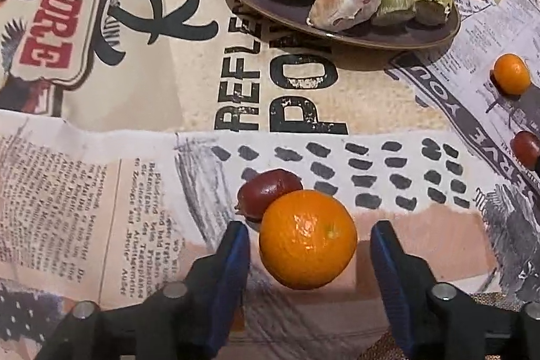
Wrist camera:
Swinging the camera right or left would put the printed retro newspaper cloth at (99, 91) farther from the centre of view. Which is it?

right

To set a sponge in the opposite half of the image from the part of the printed retro newspaper cloth at (99, 91), should the robot put it in the left or right half?

right

